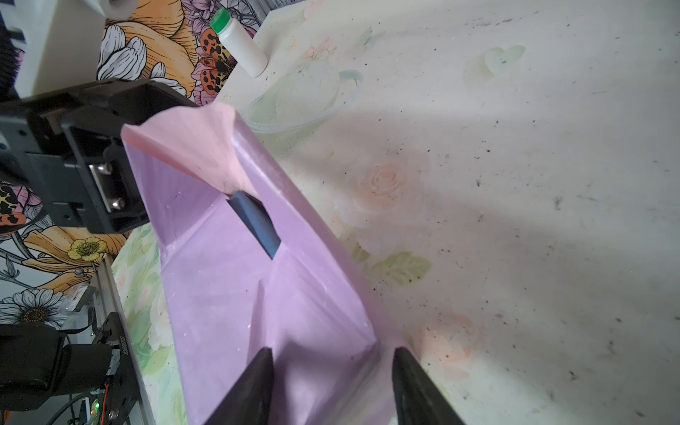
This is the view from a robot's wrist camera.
The gift box at 254,221 lies at roughly 12.8 cm from the camera.
Depth-wise, of the spot at pixel 296,299 and the spot at pixel 565,105, the nearer is the spot at pixel 296,299.
Looking through the camera, the spot at pixel 421,17 is about 31.7 cm away.
The spot at pixel 611,138 is at a depth of 17.2 cm.
The 3D distance between the spot at pixel 115,355 and the gift box at 254,221 comes to 43.5 cm.
The range from the camera to the spot at pixel 543,116 is 19.9 cm.
Of the spot at pixel 473,199 and the spot at pixel 115,355, the one in front from the camera's view is the spot at pixel 473,199.
